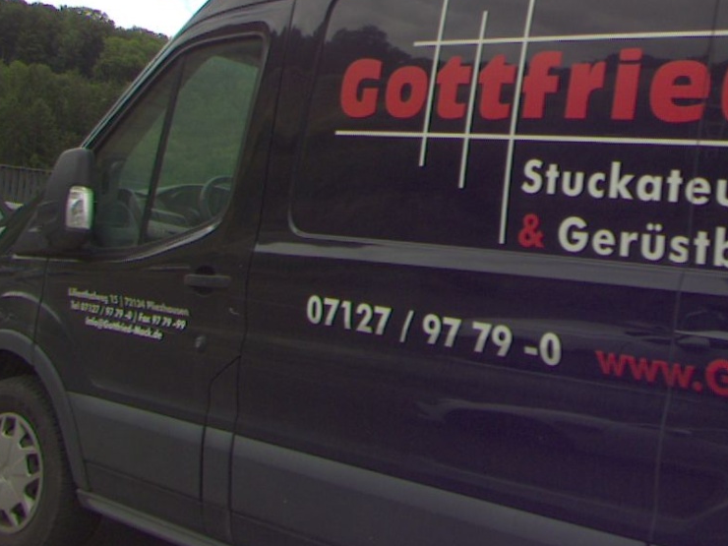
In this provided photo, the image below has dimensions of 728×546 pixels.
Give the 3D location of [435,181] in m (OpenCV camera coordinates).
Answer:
(0.20, -0.24, 2.67)

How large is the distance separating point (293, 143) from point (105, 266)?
1.03 meters

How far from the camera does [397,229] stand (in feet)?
9.11

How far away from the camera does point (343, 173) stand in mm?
3047

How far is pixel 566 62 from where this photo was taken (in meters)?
2.48

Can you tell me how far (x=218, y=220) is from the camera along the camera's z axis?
3396 mm

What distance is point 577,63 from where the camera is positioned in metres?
2.37

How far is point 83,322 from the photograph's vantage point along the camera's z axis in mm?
3794

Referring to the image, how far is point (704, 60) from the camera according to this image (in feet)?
7.09

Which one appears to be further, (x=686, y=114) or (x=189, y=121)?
(x=189, y=121)

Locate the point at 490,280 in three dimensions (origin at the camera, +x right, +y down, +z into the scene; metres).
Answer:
(0.33, 0.02, 2.54)

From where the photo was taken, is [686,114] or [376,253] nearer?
[686,114]

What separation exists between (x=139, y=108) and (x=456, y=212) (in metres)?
1.61

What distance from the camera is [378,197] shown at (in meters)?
2.89

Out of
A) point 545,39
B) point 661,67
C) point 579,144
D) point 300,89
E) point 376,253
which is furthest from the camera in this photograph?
point 300,89

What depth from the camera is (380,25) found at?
9.38 ft

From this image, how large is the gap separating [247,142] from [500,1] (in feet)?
3.37

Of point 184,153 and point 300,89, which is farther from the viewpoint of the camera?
point 184,153

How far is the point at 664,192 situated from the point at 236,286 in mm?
1471

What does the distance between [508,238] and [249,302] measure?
105 cm

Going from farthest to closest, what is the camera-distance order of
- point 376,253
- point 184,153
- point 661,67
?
point 184,153, point 376,253, point 661,67

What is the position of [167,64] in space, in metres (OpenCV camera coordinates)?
(-0.67, -0.71, 3.65)

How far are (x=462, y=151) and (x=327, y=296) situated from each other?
0.66 meters
